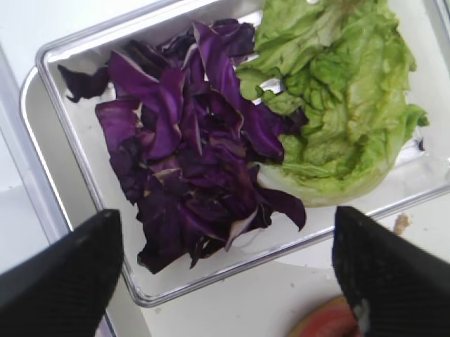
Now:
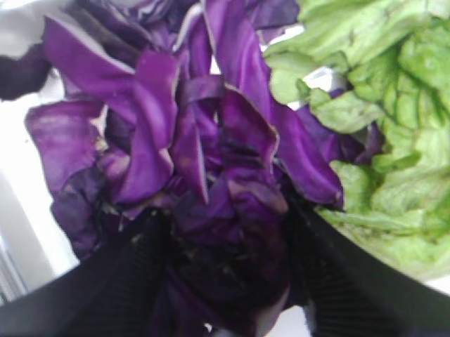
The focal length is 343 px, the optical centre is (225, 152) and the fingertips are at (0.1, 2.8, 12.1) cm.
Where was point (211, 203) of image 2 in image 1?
[203, 155]
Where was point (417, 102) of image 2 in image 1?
[321, 94]
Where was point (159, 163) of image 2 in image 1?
[173, 133]
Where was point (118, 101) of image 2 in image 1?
[148, 99]
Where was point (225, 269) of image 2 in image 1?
[214, 201]
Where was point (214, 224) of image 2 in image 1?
[205, 171]
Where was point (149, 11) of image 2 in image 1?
[167, 47]
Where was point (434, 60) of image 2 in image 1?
[325, 69]
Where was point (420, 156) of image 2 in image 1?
[323, 124]
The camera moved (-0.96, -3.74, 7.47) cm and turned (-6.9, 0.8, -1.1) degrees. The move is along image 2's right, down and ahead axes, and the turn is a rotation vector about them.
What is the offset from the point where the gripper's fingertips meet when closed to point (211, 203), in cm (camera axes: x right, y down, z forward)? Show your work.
In image 1: (203, 155)
Lens distortion: small
With the camera's turn undone = (203, 155) rotated by (6.9, -0.8, 1.1) degrees = (198, 113)
Shift in y = 113 − 203 = -90 px
Pixels from centre = 113 − 152 = -39 px
Depth = (focal length × move down − pixels from centre × move ahead) / shift = (343 × (-3.74) − (-39) × 7.47) / (-90) = (-1282.82 − (-291.33)) / (-90) = -991.49 / (-90) = 11.0 cm
Right of the camera = (x − centre x) × depth / focal length = (211 − 225) × 11.0 / 343 = -0.4 cm
Down from the camera = (y − centre y) × depth / focal length = (203 − 152) × 11.0 / 343 = 1.6 cm
Offset = (right, down, depth) − fingertips = (-0.4, 1.6, 11.0) − (0.1, 2.8, 12.1) = (-0.5, -1.2, -1.1) cm
If I closed now, would that point be between the fingertips? maybe
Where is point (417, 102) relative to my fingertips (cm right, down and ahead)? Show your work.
In image 1: (321, 94)
Lens distortion: small
With the camera's turn undone = (321, 94) rotated by (6.9, -0.8, 1.1) degrees = (320, 53)
Shift in x = 320 − 417 = -97 px
Pixels from centre = 320 − 225 = 95 px
Depth = (focal length × move right − pixels from centre × move ahead) / shift = (343 × (-0.96) − 95 × 7.47) / (-97) = (-329.28 − 709.65) / (-97) = -1038.93 / (-97) = 10.7 cm
Right of the camera = (x − centre x) × depth / focal length = (417 − 225) × 10.7 / 343 = 6.0 cm
Down from the camera = (y − centre y) × depth / focal length = (102 − 152) × 10.7 / 343 = -1.6 cm
Offset = (right, down, depth) − fingertips = (6.0, -1.6, 10.7) − (0.1, 2.8, 12.1) = (5.9, -4.4, -1.4) cm
If I closed now, would that point be between the fingertips? no
